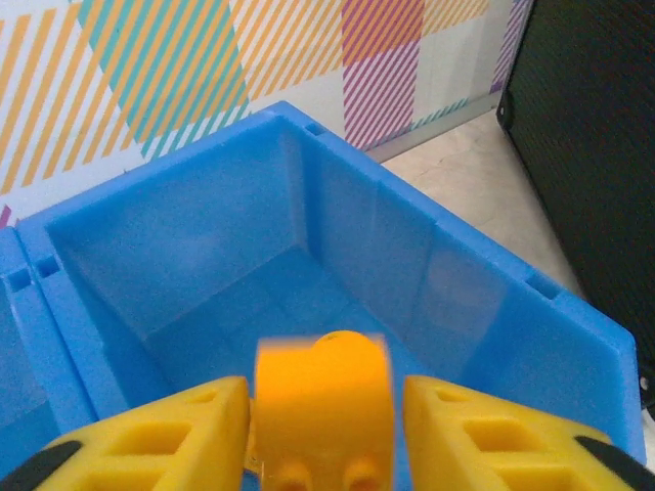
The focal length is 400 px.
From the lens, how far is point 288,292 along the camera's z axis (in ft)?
0.91

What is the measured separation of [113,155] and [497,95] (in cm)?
42.0

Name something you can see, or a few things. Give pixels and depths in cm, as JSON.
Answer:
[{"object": "small orange plastic brick", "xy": [322, 403], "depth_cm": 8.5}]

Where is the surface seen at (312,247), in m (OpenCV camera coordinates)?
(-0.006, 0.000, 0.275)

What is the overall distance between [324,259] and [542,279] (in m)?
0.14

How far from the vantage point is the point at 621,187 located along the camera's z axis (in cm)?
21.9

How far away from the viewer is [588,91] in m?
0.24

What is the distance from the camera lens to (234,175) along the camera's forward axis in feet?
0.73

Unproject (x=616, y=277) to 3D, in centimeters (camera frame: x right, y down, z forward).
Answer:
(16.6, 1.7, 22.4)

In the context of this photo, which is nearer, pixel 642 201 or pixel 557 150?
pixel 642 201

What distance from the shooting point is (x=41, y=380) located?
131mm

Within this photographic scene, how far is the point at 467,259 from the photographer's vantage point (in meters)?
0.16

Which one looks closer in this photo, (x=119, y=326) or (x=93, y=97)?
(x=119, y=326)

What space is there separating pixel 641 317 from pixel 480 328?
10.1 cm

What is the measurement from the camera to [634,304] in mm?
212

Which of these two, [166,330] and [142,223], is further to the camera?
[166,330]

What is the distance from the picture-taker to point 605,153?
23.2 centimetres

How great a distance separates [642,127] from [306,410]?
22.6cm
